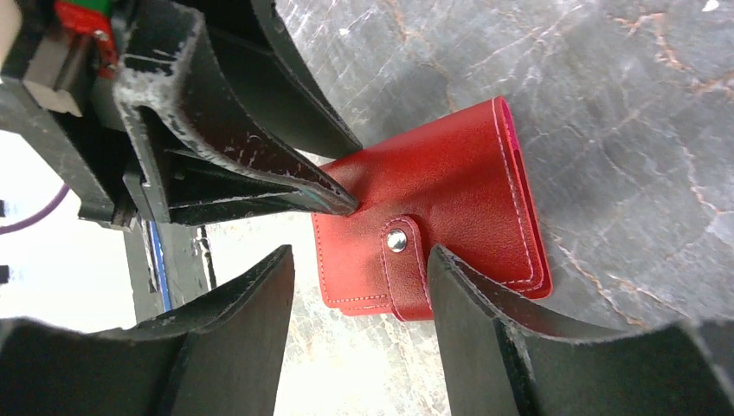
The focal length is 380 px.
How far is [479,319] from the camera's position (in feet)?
0.279

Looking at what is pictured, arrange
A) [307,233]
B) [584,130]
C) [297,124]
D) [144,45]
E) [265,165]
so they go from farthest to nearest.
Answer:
[307,233] > [297,124] > [584,130] > [265,165] > [144,45]

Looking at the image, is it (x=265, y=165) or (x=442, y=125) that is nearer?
(x=265, y=165)

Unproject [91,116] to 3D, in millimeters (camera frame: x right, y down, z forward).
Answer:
(-67, -23, 90)

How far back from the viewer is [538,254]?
13.2 cm

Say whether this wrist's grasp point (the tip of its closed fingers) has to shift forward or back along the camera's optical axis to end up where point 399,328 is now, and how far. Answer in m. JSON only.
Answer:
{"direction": "forward", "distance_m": 0.029}

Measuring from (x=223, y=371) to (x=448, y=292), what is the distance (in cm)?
6.8

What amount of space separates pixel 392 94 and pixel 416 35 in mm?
29

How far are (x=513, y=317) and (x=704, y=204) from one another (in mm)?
88

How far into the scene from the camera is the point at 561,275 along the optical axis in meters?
0.140

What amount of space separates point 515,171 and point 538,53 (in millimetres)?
51

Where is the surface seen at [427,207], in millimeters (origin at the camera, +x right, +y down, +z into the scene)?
(25, -1, 153)

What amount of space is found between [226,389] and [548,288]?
11.1 cm

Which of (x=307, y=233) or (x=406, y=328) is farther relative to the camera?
(x=307, y=233)

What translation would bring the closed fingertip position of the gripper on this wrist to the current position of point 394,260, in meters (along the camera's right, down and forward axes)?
(0.014, 0.005, 0.010)

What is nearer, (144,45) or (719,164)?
(144,45)

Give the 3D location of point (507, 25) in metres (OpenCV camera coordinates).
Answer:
(0.059, -0.075, 0.153)

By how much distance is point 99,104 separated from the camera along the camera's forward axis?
0.291ft

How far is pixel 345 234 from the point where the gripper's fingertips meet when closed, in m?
0.029

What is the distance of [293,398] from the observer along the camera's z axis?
8.60 inches

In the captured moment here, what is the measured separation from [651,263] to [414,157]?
0.091 m

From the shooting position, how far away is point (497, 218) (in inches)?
5.40

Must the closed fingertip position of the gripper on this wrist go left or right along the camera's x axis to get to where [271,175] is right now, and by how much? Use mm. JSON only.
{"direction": "left", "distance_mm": 28}

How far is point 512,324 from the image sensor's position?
0.237 feet

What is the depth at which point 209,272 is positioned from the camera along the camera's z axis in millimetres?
271

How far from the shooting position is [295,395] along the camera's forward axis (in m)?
0.218

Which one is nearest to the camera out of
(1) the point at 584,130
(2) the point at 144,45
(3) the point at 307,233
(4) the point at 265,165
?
(2) the point at 144,45
